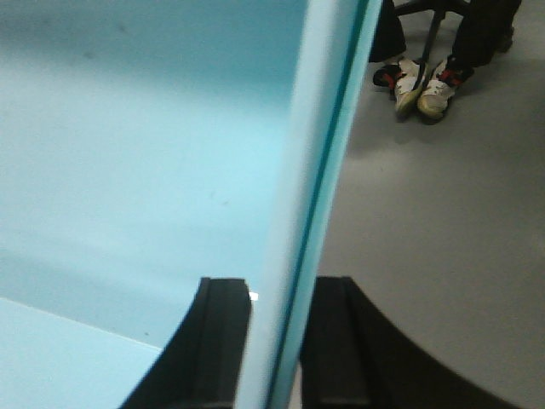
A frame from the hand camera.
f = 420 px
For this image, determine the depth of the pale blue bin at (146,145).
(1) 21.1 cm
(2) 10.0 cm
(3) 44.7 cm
(1)
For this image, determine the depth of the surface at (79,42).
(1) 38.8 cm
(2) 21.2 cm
(2)
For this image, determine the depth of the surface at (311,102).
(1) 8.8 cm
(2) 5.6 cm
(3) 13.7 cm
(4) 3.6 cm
(1)
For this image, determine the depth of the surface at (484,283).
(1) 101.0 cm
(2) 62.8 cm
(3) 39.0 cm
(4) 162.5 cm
(1)
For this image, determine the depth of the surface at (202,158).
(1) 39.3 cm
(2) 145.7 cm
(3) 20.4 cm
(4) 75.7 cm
(3)
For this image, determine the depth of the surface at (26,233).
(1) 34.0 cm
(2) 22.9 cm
(2)
